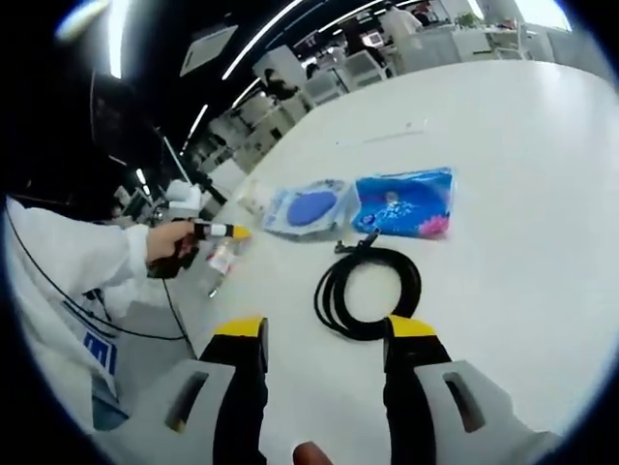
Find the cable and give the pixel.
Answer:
[368, 291]

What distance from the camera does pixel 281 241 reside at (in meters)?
0.359

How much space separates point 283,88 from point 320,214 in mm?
3622

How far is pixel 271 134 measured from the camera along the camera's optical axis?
4.300 meters

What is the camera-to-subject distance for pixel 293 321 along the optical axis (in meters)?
0.234

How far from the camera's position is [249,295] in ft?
1.031

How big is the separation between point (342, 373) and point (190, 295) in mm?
488

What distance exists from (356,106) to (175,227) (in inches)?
27.91

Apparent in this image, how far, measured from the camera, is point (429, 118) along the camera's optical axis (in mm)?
344

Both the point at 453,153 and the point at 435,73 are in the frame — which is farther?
the point at 435,73

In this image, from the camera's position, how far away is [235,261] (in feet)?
1.374

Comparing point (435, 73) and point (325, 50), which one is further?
point (325, 50)

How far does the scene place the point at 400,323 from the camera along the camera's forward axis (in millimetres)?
88

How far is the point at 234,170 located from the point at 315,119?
62.27 inches

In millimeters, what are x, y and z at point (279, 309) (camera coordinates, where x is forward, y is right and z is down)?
(259, -56, 112)

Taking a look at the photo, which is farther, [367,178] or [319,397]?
[367,178]

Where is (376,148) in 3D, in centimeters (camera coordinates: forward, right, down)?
(38.1, 11.3, -15.8)

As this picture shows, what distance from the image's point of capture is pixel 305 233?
12.26 inches
